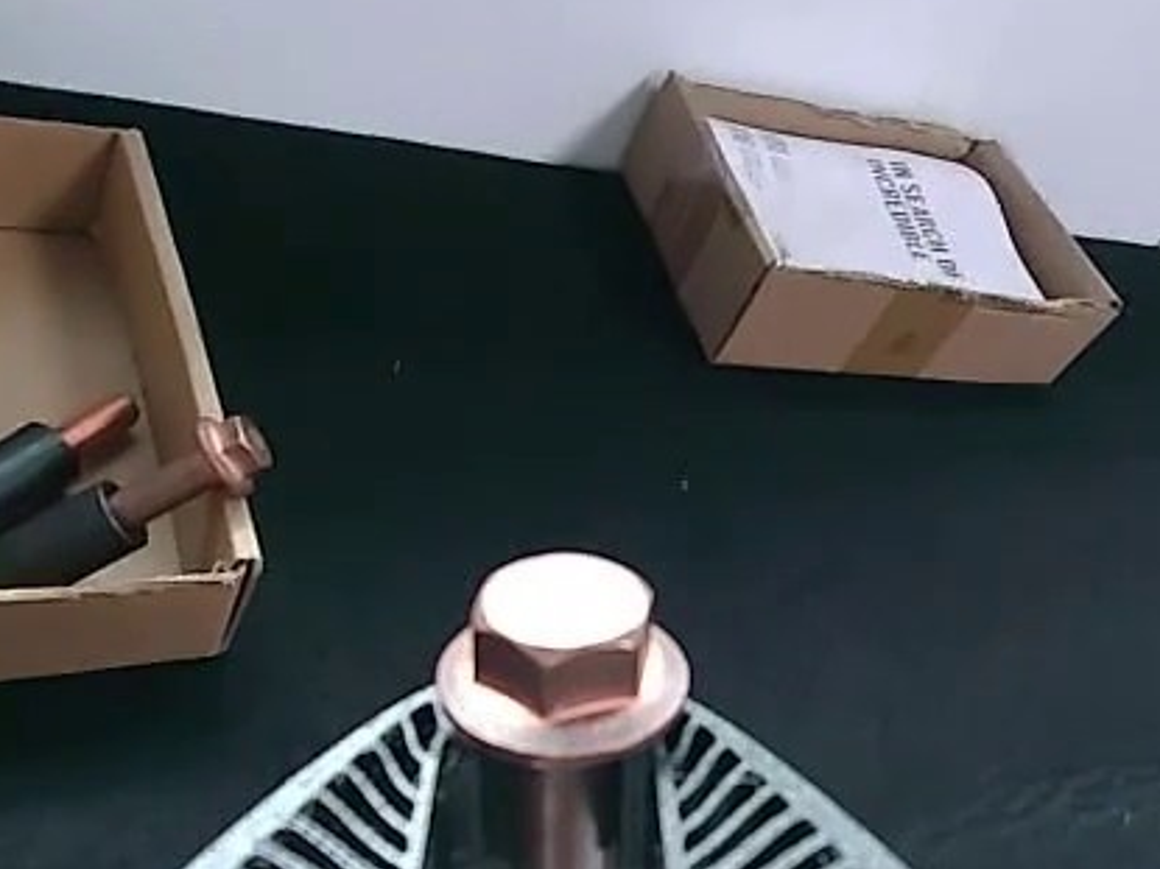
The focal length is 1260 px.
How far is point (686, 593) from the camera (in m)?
0.386
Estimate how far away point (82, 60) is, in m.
0.400
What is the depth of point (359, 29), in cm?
42.6
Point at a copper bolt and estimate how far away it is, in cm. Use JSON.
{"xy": [230, 454], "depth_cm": 28.1}
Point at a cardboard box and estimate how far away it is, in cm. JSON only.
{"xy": [764, 314], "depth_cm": 44.6}
